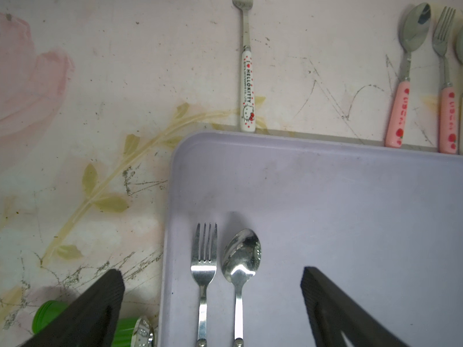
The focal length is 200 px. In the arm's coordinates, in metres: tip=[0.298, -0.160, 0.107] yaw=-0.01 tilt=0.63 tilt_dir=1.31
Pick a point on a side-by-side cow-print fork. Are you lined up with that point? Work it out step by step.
Side-by-side cow-print fork: at (205, 265)
Where the gripper would land if lowered straight down: (196, 242)
Offset right in the picture ≈ 0.008 m
Offset up in the picture ≈ -0.020 m
Picture right, in the arm's axes = (cos(yaw), sin(yaw)) = (cos(-0.01), sin(-0.01)) = (1.000, -0.010)
Picture up, in the arm's axes = (-sin(yaw), cos(yaw)) = (0.010, 1.000)
Move = offset right × picture right + offset up × picture up = 0.008 × (1.000, -0.010) + (-0.020) × (0.010, 1.000) = (0.008, -0.020) m
Target = tip + move = (0.298, -0.160) + (0.008, -0.020) = (0.306, -0.180) m
Distance to move = √(0.008² + (-0.020)²) = 0.022 m
Lined up (within 0.02 m)? 0.022 ≥ 0.02, so no
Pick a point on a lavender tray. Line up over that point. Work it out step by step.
Lavender tray: at (358, 225)
Where the gripper would land if lowered straight down: (196, 242)
Offset right in the picture ≈ 0.178 m
Offset up in the picture ≈ 0.010 m
Picture right, in the arm's axes = (cos(yaw), sin(yaw)) = (cos(-0.01), sin(-0.01)) = (1.000, -0.010)
Picture up, in the arm's axes = (-sin(yaw), cos(yaw)) = (0.010, 1.000)
Move = offset right × picture right + offset up × picture up = 0.178 × (1.000, -0.010) + 0.010 × (0.010, 1.000) = (0.178, 0.008) m
Target = tip + move = (0.298, -0.160) + (0.178, 0.008) = (0.476, -0.152) m
Distance to move = √(0.178² + 0.008²) = 0.178 m
Lined up before the move (within 0.02 m)? 0.178 ≥ 0.02, so no
